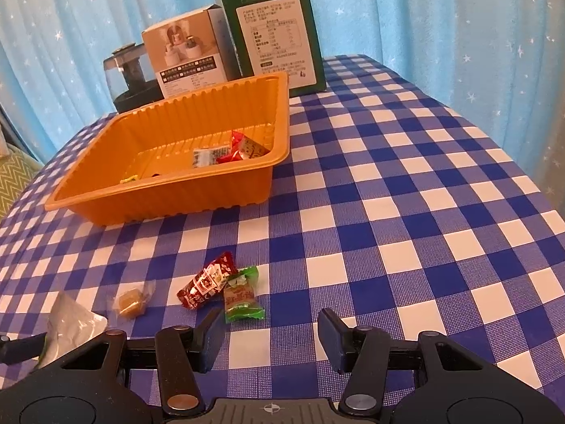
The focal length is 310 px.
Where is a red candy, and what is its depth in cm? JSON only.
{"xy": [207, 286], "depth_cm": 21.4}
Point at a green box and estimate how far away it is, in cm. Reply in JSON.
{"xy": [276, 34], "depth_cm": 37.9}
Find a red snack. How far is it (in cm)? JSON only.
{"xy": [242, 149], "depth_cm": 29.6}
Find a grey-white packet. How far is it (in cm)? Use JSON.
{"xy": [209, 156], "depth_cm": 32.4}
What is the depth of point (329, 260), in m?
0.225
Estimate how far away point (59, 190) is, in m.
0.286
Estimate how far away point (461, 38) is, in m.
0.515
